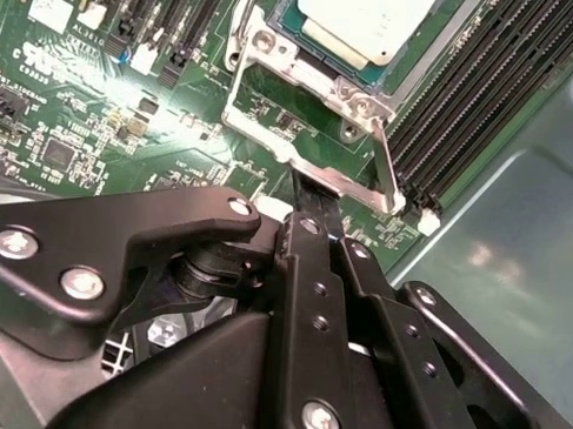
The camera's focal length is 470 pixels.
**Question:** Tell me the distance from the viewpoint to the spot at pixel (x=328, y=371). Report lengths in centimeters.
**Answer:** 7.3 centimeters

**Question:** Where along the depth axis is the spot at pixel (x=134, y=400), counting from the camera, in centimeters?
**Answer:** 6.0 centimeters

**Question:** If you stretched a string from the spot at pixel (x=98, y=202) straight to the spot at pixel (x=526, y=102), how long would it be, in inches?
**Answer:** 7.1 inches

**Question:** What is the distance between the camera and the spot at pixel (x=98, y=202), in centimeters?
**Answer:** 8.9 centimeters

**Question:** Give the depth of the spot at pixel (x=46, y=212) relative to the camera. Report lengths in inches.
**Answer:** 3.1 inches

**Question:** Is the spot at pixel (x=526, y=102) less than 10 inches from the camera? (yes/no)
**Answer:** yes

